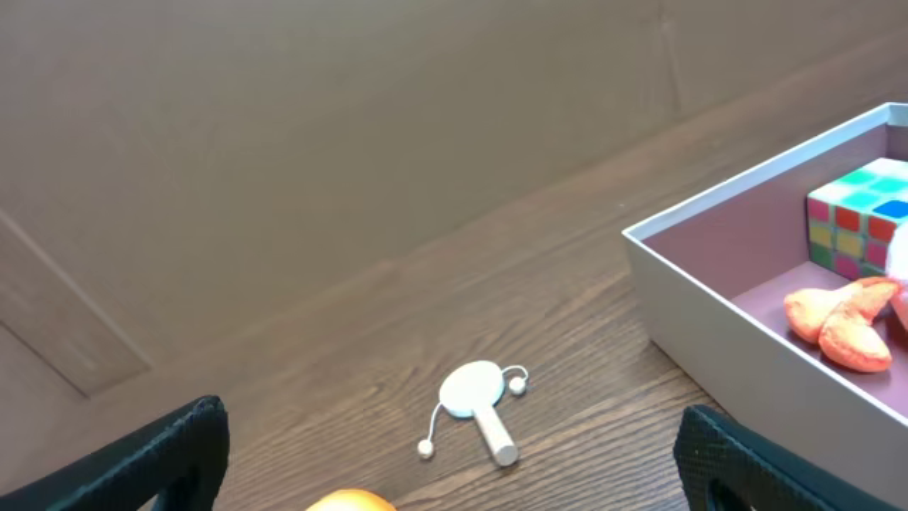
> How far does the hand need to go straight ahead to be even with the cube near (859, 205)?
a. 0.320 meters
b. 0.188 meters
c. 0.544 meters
b
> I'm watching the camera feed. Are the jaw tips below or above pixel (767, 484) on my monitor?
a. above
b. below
a
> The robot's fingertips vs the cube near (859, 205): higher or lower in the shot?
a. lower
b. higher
a
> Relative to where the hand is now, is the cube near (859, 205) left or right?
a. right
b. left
a
